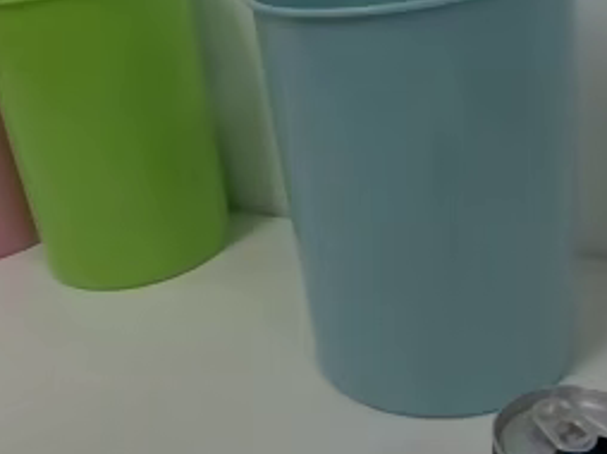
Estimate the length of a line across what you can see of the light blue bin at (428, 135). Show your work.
Physical size: about 14.2 cm
Edges: (285, 174), (572, 174)
Apparent size = 572 - 285 = 287 px
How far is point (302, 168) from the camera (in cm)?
47.5
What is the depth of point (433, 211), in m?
0.445
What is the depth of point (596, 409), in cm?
32.3
